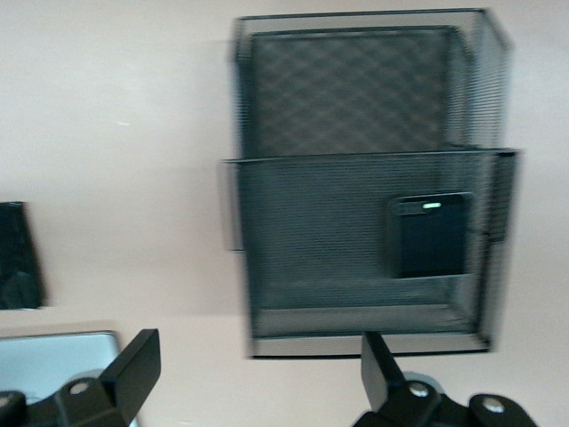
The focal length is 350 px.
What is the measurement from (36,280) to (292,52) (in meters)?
0.470

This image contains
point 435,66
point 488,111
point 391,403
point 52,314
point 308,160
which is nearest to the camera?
point 391,403

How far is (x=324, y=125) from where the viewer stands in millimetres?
432

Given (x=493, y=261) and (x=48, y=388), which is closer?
(x=493, y=261)

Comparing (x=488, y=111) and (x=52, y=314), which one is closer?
(x=488, y=111)

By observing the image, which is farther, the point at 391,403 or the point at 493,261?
the point at 493,261

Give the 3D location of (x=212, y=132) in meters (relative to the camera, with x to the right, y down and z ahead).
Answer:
(-0.094, -0.105, 0.437)

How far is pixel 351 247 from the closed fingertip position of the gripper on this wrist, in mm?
199

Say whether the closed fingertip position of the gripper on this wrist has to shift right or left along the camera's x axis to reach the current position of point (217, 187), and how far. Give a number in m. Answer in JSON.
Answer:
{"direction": "left", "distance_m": 0.081}

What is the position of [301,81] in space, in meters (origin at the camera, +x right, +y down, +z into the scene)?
(0.018, -0.163, 0.419)

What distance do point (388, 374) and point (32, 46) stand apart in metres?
0.524

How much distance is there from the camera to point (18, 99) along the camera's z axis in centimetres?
43.0

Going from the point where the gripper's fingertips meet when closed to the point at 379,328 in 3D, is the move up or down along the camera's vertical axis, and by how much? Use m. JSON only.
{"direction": "down", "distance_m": 0.065}

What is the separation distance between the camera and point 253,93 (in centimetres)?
42.2

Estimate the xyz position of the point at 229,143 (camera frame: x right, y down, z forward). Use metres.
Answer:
(-0.073, -0.091, 0.441)

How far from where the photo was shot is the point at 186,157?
17.54 inches

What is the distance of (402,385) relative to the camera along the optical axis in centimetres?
10.9

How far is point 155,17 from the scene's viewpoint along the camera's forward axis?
1.328 ft

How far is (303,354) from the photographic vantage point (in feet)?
1.118

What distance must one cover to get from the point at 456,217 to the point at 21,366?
645 mm

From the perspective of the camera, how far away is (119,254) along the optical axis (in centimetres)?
48.1

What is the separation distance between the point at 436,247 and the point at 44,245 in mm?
506

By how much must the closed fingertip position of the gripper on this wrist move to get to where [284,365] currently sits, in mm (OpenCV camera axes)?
(7, 169, 358)

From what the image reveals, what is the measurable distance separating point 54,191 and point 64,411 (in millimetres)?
450

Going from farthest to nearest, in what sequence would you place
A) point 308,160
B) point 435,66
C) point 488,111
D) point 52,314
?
point 52,314, point 435,66, point 488,111, point 308,160

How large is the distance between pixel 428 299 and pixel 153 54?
1.511 feet

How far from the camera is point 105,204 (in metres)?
0.463
